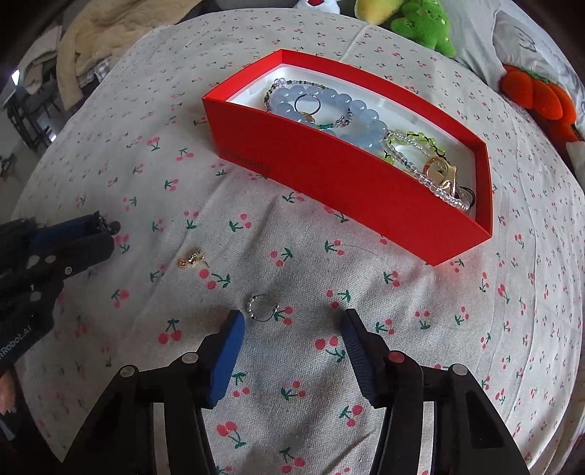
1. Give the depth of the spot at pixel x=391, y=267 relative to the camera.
12.8 centimeters.
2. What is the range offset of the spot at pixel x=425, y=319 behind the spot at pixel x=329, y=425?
2.2 centimeters.
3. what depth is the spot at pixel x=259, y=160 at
13.2 centimeters.
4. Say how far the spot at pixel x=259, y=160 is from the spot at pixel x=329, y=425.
16.0 centimeters.
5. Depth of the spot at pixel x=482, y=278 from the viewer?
12.6 centimeters.
